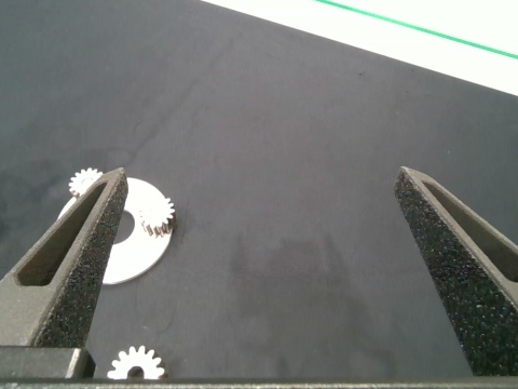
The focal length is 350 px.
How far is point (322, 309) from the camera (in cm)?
38.3
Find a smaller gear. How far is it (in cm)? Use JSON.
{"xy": [155, 216], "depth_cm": 40.5}
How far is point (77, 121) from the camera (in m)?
0.527
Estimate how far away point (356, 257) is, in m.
0.416
